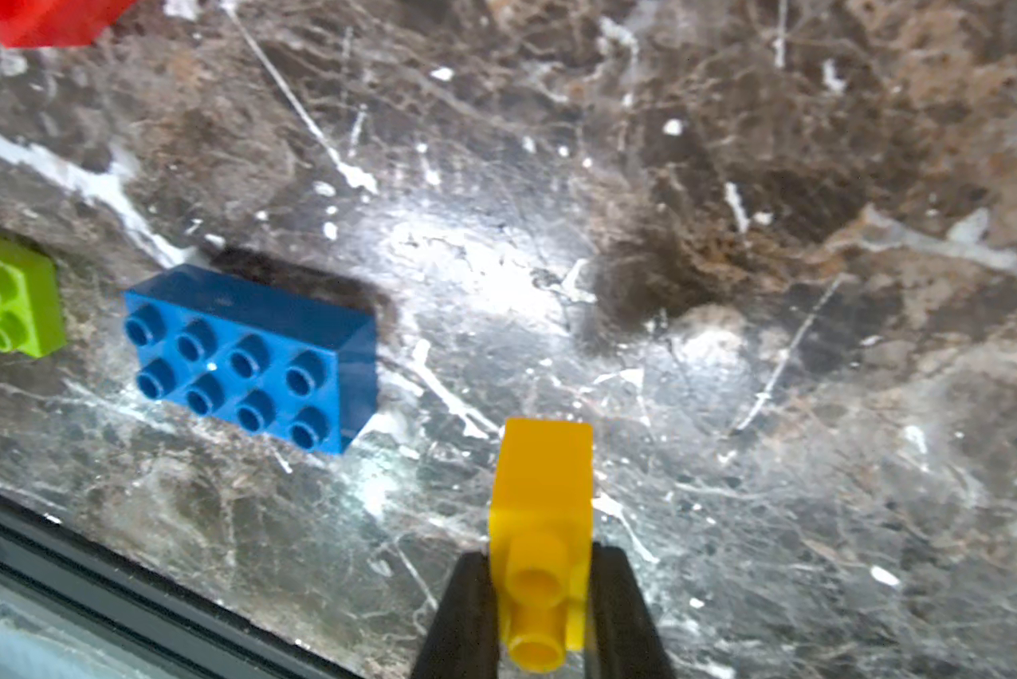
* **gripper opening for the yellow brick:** 15 mm
